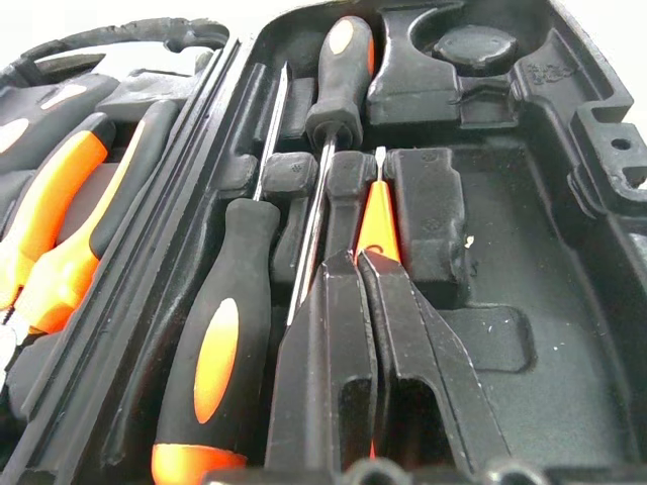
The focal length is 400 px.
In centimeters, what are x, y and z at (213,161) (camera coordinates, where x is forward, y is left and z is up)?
(14.7, 4.1, 3.0)

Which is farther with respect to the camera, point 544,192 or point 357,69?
point 357,69

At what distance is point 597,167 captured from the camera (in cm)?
11.2

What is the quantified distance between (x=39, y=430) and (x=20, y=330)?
3.6cm

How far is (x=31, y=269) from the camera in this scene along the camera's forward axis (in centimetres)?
12.8

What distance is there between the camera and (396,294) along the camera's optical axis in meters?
0.11

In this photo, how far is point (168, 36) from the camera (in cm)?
21.1

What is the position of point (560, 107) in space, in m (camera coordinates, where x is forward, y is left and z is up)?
(0.135, -0.080, 0.047)

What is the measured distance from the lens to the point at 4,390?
103 mm

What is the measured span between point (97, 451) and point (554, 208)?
144 millimetres

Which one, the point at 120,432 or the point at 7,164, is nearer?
the point at 120,432

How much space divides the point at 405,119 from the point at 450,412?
11.9cm

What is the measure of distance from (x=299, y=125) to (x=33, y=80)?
0.553 feet

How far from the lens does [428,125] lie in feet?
0.50

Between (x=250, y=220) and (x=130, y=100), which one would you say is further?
(x=130, y=100)

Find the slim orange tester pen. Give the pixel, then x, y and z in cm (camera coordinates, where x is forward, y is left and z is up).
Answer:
[378,217], at (12.0, -1.6, 0.8)

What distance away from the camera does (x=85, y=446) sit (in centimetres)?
8.6

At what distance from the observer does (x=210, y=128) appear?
0.15m
